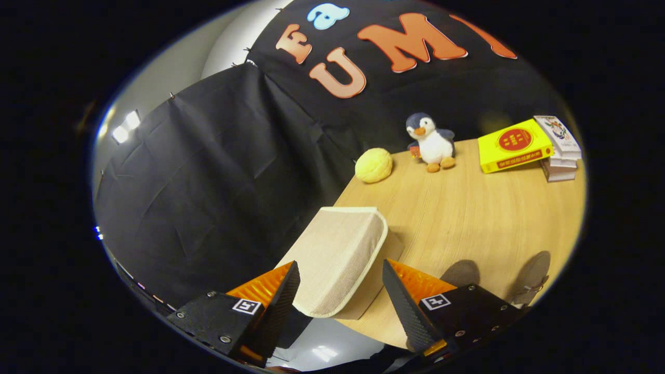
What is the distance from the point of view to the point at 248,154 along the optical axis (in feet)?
2.742

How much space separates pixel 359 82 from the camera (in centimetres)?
64.3

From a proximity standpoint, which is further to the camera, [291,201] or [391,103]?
[291,201]

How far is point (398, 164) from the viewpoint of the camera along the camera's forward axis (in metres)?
0.683

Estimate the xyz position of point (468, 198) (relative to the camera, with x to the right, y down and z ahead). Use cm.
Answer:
(34.4, 1.3, 35.3)

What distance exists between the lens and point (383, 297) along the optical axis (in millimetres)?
300

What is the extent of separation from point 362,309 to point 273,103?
125.8 cm

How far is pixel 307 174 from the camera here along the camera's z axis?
1.086m

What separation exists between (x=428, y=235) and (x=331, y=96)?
0.912 meters

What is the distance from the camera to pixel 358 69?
0.570 meters

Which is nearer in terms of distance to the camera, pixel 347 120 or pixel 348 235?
pixel 348 235

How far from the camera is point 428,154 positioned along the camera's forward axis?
49.8 cm

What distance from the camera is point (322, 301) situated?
216mm

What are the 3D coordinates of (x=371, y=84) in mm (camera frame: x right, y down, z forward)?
(152, -577, 619)

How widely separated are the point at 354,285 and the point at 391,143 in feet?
2.772

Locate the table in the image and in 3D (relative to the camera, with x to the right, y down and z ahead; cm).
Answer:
(467, 218), at (31.2, 6.8, 32.0)

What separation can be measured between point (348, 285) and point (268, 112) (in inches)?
43.04

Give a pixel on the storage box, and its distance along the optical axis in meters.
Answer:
[340, 256], 0.269 meters

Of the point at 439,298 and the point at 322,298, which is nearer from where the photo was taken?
the point at 439,298
